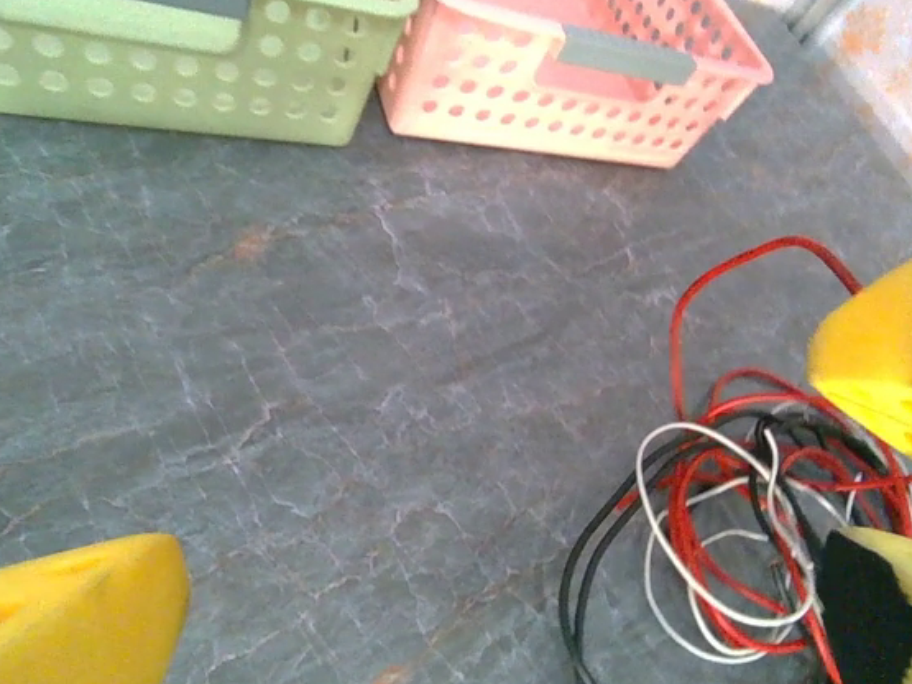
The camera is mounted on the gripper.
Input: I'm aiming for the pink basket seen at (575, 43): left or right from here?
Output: right
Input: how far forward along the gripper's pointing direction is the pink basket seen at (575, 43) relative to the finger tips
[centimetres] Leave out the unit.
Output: 24.4
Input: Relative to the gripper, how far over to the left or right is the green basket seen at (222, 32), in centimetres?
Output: left: 10.1
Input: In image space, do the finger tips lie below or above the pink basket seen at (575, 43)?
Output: Below.
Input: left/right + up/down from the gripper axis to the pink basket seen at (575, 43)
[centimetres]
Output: right: 3.3 and up: 6.0
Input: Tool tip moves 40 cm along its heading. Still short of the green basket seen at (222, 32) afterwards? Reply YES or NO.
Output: NO.
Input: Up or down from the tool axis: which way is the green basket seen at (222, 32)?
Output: up
